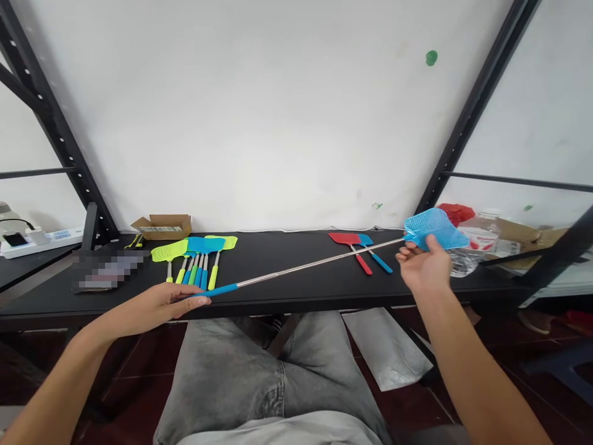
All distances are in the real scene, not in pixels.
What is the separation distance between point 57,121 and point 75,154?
10.2 centimetres

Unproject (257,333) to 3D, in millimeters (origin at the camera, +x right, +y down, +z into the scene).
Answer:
(-165, 609, 803)

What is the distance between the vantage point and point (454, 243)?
1.346 feet

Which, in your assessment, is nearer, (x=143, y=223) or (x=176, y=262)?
(x=176, y=262)

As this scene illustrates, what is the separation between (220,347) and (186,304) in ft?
0.89

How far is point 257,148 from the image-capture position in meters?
0.62

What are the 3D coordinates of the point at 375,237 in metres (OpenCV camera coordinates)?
(0.317, 0.084, 0.847)

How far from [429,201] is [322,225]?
421mm

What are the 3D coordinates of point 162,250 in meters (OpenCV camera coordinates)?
(-0.399, 0.109, 0.541)

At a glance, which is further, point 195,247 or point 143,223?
point 143,223

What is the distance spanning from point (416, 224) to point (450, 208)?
1.832 ft

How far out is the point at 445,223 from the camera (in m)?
0.41

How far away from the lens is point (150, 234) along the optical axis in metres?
0.59

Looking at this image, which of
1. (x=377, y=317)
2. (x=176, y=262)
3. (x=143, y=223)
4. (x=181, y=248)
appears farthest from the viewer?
(x=377, y=317)

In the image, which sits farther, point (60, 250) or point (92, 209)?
point (92, 209)

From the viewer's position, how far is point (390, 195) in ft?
2.60

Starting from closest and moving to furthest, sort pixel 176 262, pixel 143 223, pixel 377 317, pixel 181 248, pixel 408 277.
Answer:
pixel 408 277 → pixel 176 262 → pixel 181 248 → pixel 143 223 → pixel 377 317

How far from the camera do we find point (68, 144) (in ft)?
1.55

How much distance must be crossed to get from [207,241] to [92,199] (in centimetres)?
40.0

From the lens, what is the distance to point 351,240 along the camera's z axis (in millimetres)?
710

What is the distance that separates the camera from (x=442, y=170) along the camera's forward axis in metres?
0.74

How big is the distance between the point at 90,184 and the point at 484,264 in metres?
1.22

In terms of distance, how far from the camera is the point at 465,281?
628 mm
